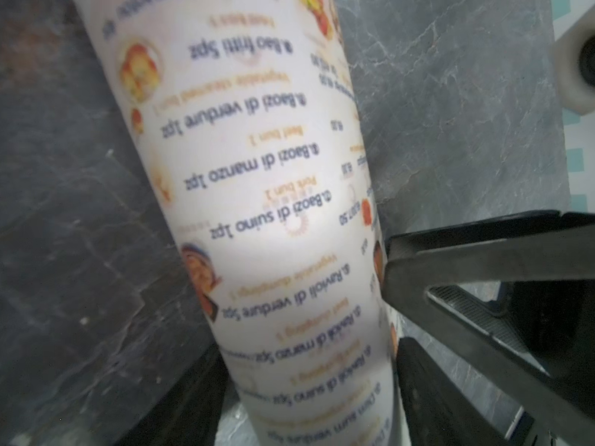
The surface at (174, 216) or the surface at (516, 34), farther from camera?
[A] the surface at (516, 34)
[B] the surface at (174, 216)
[A] the surface at (516, 34)
The surface at (349, 271) or the surface at (517, 206), farther from camera?
[A] the surface at (517, 206)
[B] the surface at (349, 271)
[A] the surface at (517, 206)
In this picture, how far from the camera is the surface at (110, 308)?
[A] 0.214 meters
[B] 0.133 meters
[C] 0.082 meters
[C] 0.082 meters
So how far away from us is the surface at (377, 338) in this picture?
[A] 0.120 meters
[B] 0.084 meters
[B] 0.084 meters
what's the real distance the surface at (377, 338) to the surface at (110, 308)
[A] 0.414 meters
[B] 0.189 meters
[C] 0.087 meters
[D] 0.902 meters
[C] 0.087 meters
Let me check the distance from the surface at (174, 216) to the surface at (517, 206).
[A] 0.065 meters
[B] 0.136 meters
[C] 0.286 meters
[D] 0.601 meters
[C] 0.286 meters
0.039 meters: is the surface at (289, 347) farther than that from the camera?
[A] Yes
[B] No
[A] Yes
